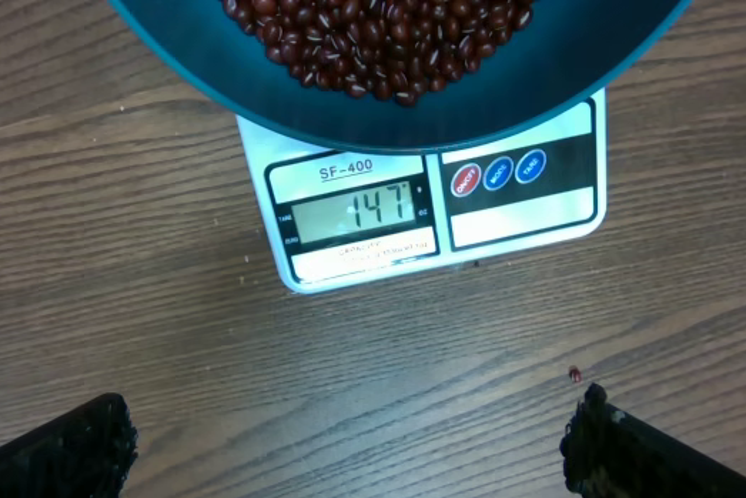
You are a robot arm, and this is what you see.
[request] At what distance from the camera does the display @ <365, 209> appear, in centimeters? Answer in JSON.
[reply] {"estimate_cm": 20.5}
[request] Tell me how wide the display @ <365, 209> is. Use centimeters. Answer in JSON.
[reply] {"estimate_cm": 1.7}
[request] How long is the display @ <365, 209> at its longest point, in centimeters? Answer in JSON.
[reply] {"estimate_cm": 5.2}
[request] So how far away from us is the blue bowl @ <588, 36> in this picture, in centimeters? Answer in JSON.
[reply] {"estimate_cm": 13.6}
